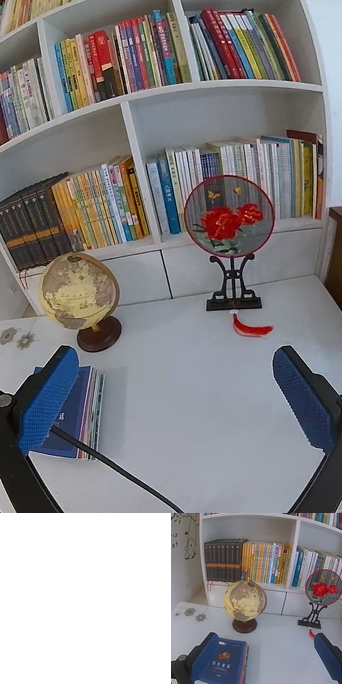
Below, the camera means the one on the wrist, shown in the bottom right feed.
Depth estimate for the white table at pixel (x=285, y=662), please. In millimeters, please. Roughly 463 mm from the viewpoint.
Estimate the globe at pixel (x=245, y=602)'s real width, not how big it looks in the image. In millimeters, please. About 181 mm, judging by the image.
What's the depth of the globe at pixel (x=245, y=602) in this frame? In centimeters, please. Maybe 45.8 cm.
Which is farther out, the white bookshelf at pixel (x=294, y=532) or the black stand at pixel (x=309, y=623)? The farther one is the black stand.
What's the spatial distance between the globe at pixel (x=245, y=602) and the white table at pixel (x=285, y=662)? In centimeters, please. Somewhere around 32.2 cm.
